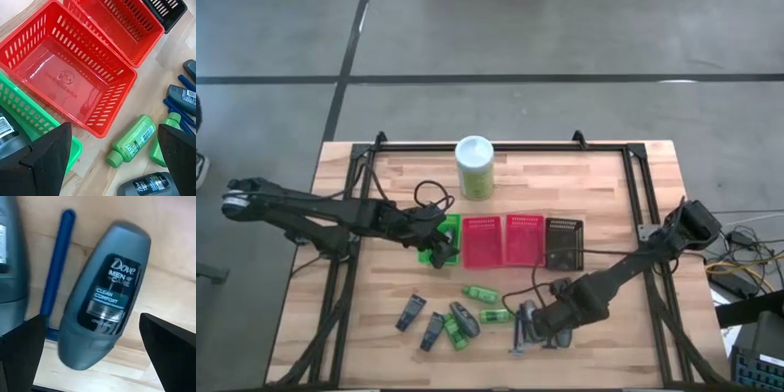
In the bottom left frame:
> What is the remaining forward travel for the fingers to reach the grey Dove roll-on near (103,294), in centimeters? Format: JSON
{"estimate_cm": 1.1}
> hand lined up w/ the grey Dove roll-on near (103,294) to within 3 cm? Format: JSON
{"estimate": true}
